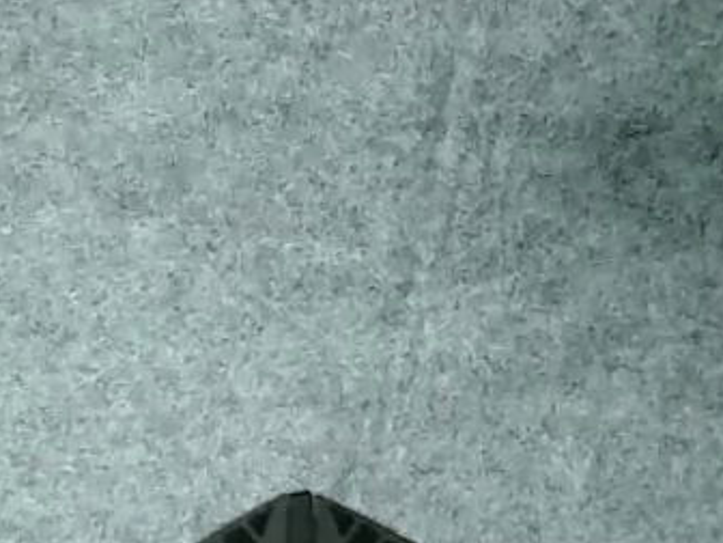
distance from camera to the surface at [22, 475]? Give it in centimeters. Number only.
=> 23.1
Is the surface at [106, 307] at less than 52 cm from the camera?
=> yes
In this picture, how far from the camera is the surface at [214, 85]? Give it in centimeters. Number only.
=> 21.9
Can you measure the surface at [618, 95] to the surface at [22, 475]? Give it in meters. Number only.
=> 0.163
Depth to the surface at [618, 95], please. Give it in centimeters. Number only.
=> 21.2
